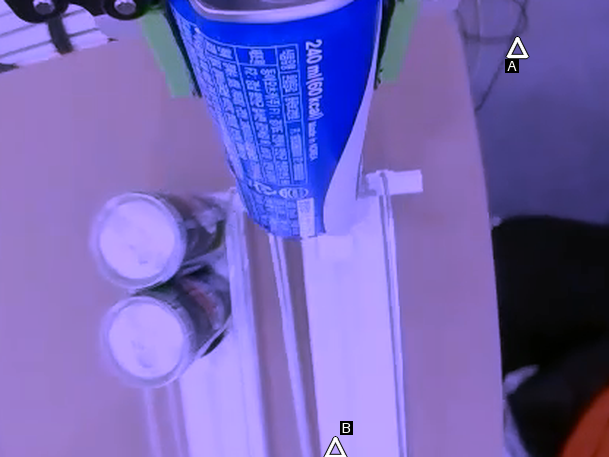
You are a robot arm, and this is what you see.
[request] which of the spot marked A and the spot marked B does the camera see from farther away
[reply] The spot marked A.
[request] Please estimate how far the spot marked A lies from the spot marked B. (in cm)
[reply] About 120.2 cm.
